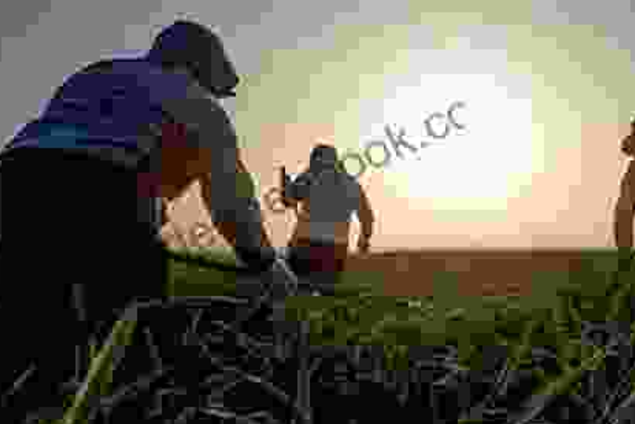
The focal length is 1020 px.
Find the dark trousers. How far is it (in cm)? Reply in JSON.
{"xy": [65, 253], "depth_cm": 319.1}
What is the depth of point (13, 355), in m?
1.670
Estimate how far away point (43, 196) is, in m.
3.253
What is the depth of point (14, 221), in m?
3.288
